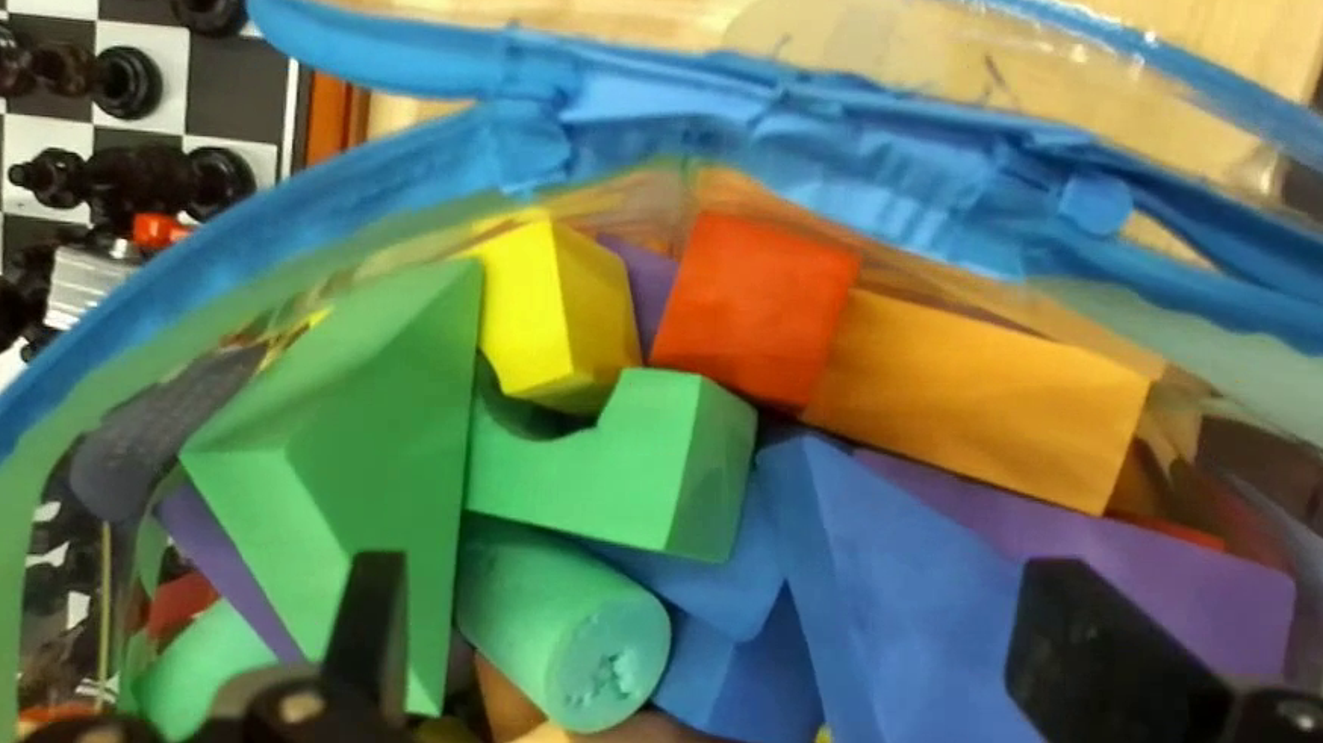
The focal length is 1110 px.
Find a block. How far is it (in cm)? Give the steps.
Location: (625, 480)
Edge pixels: (471, 426), (745, 476)
Span in pixels = √((745 - 471)² + (476 - 426)²) = 279 px
Physical span ≈ 6.3 cm
Distance = focal length · physical span / span in pixels = 1110 · 6.3 / 279 = 25.1 cm
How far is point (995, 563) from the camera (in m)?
0.208
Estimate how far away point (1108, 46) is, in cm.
35.9
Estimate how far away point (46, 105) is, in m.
0.451
